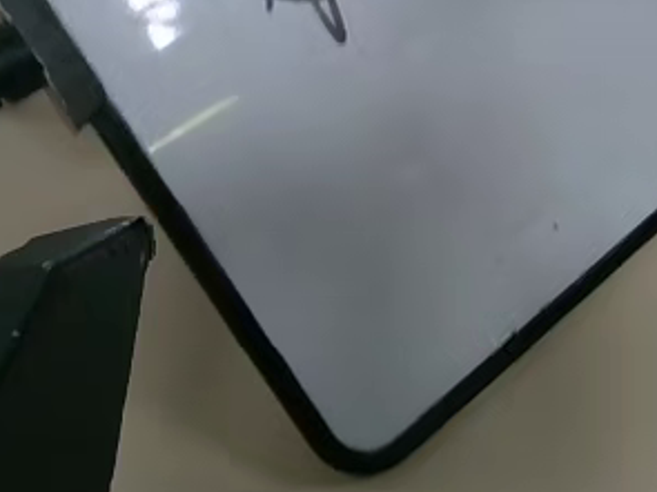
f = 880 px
Depth estimate for the whiteboard located at (595, 103), please. Tell me briefly.

The whiteboard located at (595, 103) has a depth from the camera of 19.8 cm.

camera to the spot at (36, 12) longer than camera to the spot at (453, 38)? True or false?

False

What's the length of the vector from the spot at (453, 38) to the spot at (589, 74)? Tell me briefly.

From the spot at (453, 38) to the spot at (589, 74) it is 3.5 cm.

How far is the spot at (36, 12) away from the whiteboard located at (595, 103)? Tell me briefly.

As the crow flies, the spot at (36, 12) to the whiteboard located at (595, 103) is 12.1 cm.

